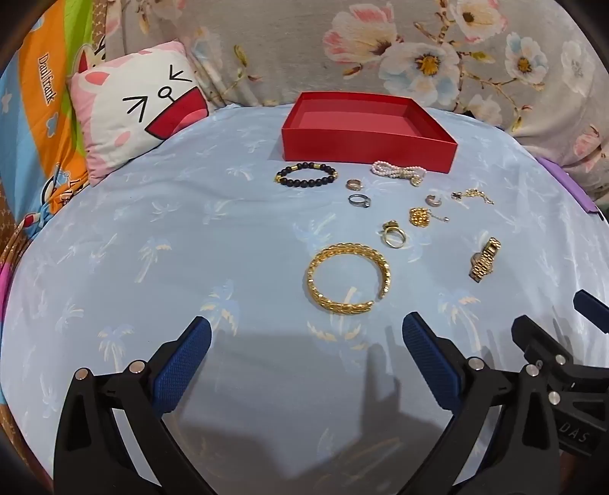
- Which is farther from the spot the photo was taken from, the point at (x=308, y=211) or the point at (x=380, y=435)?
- the point at (x=308, y=211)
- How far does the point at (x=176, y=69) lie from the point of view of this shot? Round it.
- ~0.39 m
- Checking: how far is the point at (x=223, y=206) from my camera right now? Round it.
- ~0.23 m
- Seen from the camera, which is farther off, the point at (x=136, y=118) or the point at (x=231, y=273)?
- the point at (x=136, y=118)
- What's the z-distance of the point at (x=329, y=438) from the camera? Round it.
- ~0.09 m
